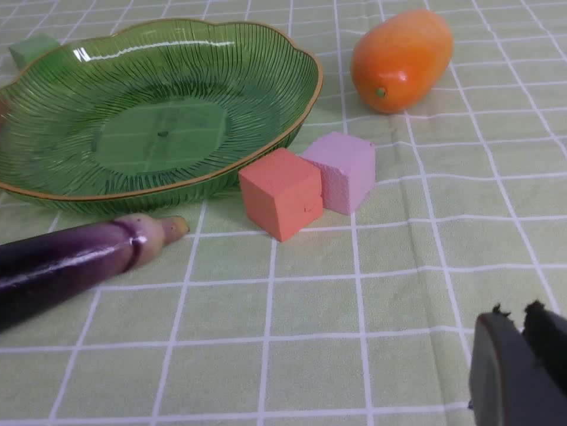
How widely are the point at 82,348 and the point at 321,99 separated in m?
0.26

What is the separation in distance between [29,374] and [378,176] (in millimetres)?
228

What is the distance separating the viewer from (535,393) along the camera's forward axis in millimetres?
82

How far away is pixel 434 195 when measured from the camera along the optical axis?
0.33 meters

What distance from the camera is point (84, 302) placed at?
0.30 meters

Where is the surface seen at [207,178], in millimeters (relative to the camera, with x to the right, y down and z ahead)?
(-43, -19, 309)

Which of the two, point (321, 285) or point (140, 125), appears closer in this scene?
point (321, 285)

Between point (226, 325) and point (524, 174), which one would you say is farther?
point (524, 174)

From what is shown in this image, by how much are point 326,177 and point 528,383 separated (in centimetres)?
23.6

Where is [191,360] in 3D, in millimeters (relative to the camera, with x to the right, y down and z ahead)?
(-44, 71, 261)

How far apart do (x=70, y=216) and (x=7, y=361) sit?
4.28 inches

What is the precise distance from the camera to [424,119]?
398 millimetres

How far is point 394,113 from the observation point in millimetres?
403

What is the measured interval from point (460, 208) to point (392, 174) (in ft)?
0.17

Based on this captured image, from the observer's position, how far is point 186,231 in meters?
0.33

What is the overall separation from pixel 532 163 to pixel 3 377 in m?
0.33

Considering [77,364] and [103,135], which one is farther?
[103,135]

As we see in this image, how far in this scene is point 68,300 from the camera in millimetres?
299

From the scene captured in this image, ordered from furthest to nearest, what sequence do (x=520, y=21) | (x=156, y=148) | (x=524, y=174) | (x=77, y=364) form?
(x=520, y=21)
(x=156, y=148)
(x=524, y=174)
(x=77, y=364)

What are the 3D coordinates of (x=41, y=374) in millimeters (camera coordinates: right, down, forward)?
(-117, 78, 264)

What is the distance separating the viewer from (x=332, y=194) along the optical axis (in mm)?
322

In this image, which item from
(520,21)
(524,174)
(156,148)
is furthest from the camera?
(520,21)

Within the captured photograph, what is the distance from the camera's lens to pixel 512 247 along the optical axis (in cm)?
29.1
